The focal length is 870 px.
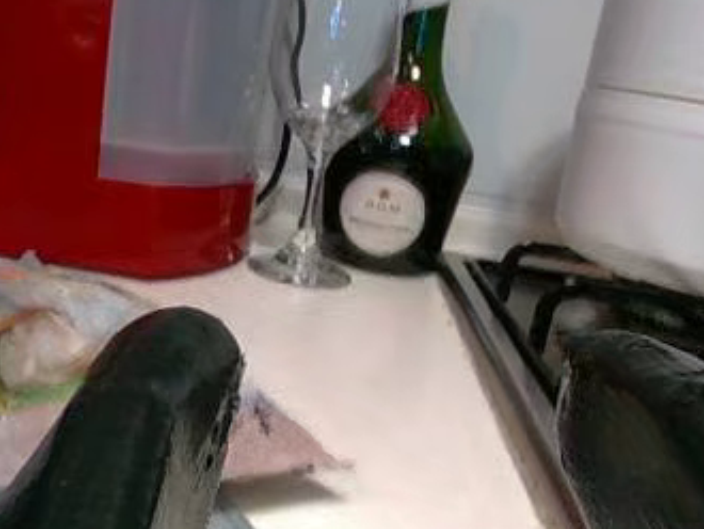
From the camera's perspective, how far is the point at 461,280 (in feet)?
1.876

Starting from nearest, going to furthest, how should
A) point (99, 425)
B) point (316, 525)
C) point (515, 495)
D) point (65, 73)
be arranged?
point (99, 425), point (316, 525), point (515, 495), point (65, 73)

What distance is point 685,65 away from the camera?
0.451 metres

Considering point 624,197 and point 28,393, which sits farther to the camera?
point 624,197

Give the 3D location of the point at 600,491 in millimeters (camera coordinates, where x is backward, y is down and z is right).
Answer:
(-94, 25, 27)

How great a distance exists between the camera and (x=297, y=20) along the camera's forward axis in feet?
1.753

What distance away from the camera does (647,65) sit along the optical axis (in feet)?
1.540

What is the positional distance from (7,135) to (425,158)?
26.4 cm

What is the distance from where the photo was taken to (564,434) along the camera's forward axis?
0.107 meters

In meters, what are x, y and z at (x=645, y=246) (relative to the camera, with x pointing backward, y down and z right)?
(-0.468, -0.010, 0.158)

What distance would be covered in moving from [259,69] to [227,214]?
0.293ft

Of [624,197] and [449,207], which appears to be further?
[449,207]

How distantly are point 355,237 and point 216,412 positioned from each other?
19.38 inches

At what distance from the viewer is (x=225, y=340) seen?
99 mm

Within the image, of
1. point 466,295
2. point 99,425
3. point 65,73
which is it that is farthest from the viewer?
point 466,295

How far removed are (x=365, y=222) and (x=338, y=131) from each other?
71 mm

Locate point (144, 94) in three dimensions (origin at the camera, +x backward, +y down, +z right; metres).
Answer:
(-0.459, -0.092, -0.113)

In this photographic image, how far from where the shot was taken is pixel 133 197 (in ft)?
1.534

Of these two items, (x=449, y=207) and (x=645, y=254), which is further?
(x=449, y=207)

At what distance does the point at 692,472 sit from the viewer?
71 mm

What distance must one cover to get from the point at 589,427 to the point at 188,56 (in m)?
0.409

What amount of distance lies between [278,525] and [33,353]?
0.322ft

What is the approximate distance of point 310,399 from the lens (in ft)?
1.140
